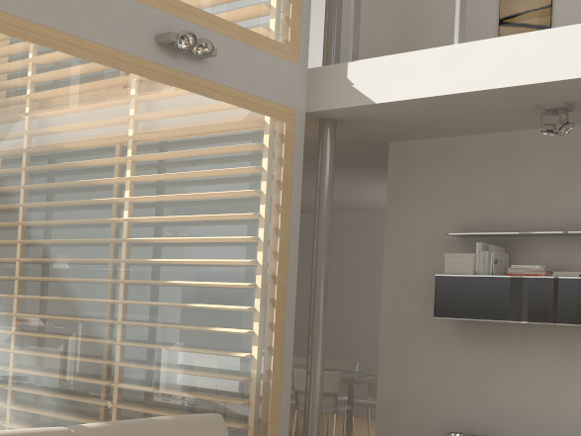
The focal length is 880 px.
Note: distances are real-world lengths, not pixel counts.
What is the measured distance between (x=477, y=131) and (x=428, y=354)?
65.5 inches

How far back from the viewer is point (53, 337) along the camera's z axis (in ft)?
14.5

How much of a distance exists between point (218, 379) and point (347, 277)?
6498 mm

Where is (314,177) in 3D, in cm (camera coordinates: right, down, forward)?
(25, -41, 889)

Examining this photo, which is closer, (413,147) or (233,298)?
(233,298)

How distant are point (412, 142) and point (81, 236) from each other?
119 inches

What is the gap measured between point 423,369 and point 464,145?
1.68 metres

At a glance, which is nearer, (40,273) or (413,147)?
(40,273)

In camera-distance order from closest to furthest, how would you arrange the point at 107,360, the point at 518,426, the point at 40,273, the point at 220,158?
the point at 40,273 < the point at 107,360 < the point at 220,158 < the point at 518,426

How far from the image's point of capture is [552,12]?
241 inches

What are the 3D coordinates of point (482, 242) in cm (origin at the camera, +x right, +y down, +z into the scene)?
(138, 18, 624)

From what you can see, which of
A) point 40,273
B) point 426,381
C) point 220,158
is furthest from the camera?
point 426,381

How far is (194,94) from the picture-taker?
5.22m

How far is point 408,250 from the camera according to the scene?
6.64m

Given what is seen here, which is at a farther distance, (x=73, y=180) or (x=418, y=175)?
(x=418, y=175)

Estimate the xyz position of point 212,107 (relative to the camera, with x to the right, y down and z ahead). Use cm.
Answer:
(-46, -66, 534)

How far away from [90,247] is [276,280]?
4.88ft

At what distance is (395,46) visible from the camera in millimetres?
6942

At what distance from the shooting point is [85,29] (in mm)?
4644

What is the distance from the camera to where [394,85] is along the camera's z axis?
5.56 m

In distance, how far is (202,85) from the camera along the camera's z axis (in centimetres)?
527

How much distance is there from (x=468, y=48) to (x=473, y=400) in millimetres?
2483

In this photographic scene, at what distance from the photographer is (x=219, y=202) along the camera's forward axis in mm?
5357
